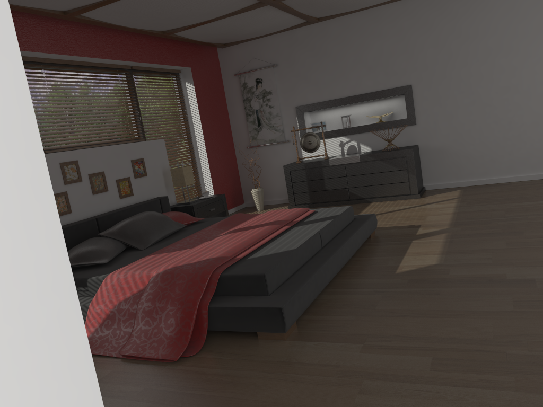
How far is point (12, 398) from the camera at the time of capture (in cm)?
18

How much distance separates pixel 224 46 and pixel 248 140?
1373 millimetres

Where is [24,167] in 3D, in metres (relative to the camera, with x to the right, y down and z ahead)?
(-0.10, -0.02, 0.20)

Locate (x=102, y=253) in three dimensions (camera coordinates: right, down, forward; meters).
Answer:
(-1.25, 0.37, 3.48)

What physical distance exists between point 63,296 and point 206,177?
6439 mm

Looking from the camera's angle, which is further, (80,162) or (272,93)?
(272,93)

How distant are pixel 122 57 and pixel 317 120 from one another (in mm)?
2885

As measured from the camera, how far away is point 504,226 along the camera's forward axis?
3841 mm

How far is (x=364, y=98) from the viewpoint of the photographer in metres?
6.24

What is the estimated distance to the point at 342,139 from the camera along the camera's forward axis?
6.49 metres

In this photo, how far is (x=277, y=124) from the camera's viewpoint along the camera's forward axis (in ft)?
22.4

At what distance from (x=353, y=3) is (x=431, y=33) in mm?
1178

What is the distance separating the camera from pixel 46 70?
446cm

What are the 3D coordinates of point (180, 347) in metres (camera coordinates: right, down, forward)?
(-0.47, 0.75, 2.43)

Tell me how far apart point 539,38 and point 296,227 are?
152 inches

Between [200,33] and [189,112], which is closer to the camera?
[200,33]

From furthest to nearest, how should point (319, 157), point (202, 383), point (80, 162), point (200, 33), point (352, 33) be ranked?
point (319, 157), point (352, 33), point (200, 33), point (80, 162), point (202, 383)

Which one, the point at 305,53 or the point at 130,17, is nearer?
the point at 130,17

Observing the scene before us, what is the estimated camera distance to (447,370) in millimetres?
1899

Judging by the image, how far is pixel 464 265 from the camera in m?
3.08

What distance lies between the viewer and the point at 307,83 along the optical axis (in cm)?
653

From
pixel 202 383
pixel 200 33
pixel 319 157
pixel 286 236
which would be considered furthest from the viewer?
pixel 319 157

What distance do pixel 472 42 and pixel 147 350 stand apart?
512 centimetres
